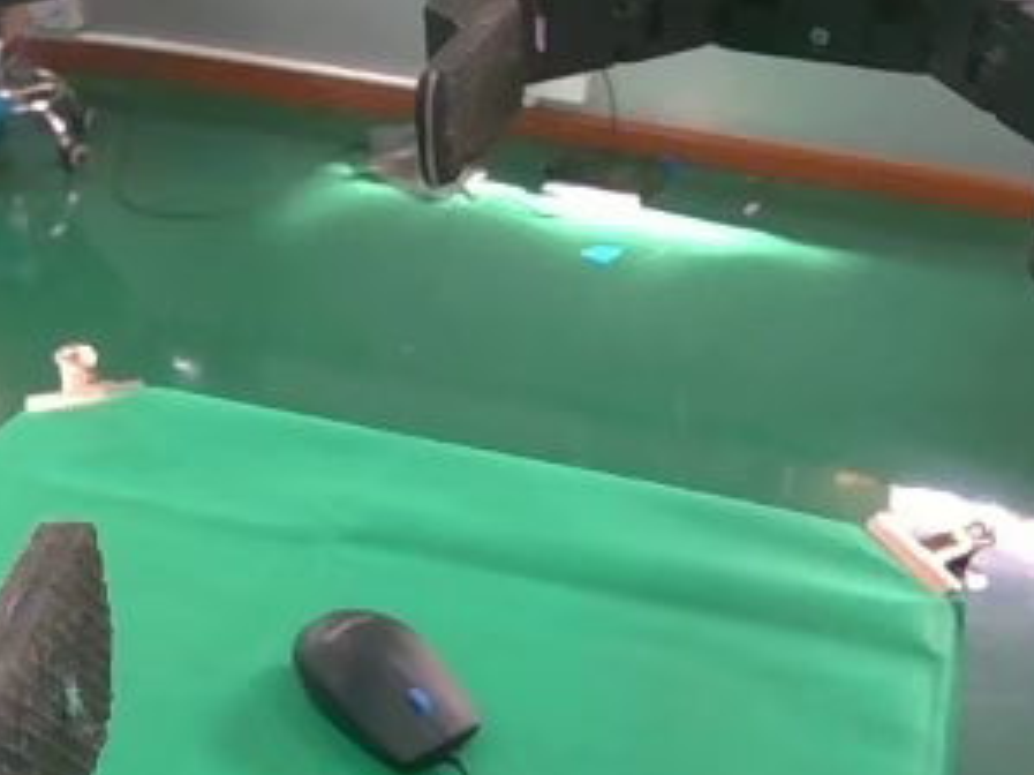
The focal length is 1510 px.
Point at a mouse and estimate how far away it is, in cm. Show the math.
Pixel: (385, 686)
Edges: (318, 620), (452, 755)
Apparent span = √((452 − 318)² + (755 − 620)²) = 190 px
Physical span ≈ 9.4 cm
Depth = focal length × physical span / apparent span = 1510 × 9.4 / 190 = 74.7 cm
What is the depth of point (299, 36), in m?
3.052
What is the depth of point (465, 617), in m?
0.780
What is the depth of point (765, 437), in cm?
211.0
